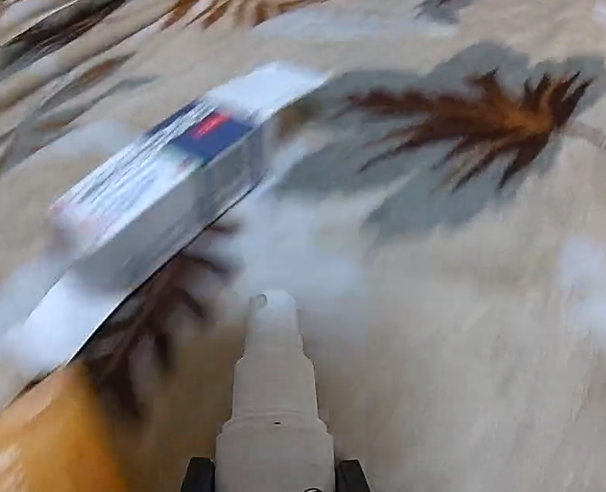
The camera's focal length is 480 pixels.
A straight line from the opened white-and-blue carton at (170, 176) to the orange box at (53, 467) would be 92 millimetres long.
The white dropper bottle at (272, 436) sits 102 millimetres from the camera.
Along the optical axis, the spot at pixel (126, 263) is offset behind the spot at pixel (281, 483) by 51 millimetres.
